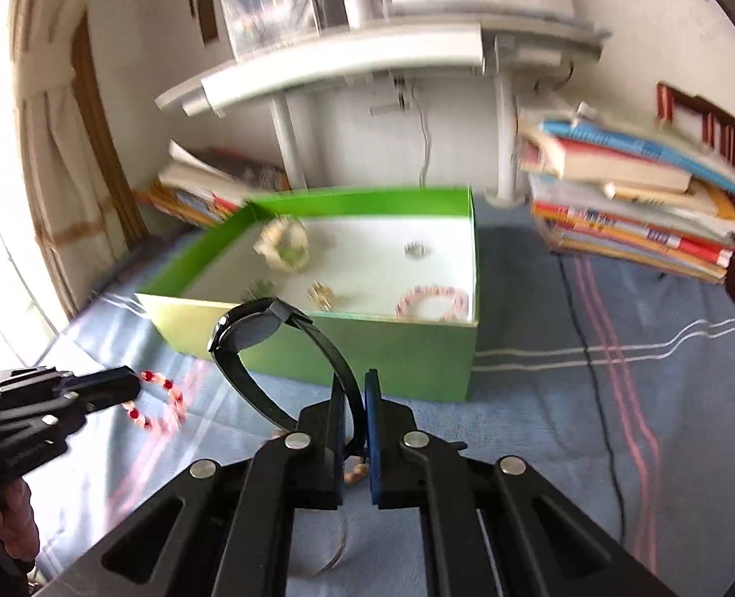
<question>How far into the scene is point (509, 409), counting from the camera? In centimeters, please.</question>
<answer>18.4</answer>
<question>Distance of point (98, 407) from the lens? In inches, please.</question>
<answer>4.7</answer>
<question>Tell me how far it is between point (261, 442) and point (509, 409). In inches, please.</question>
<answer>6.7</answer>
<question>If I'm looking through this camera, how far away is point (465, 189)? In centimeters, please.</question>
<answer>29.8</answer>
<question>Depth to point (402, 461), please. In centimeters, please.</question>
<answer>6.9</answer>
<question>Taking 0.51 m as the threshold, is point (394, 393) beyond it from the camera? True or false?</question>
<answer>False</answer>
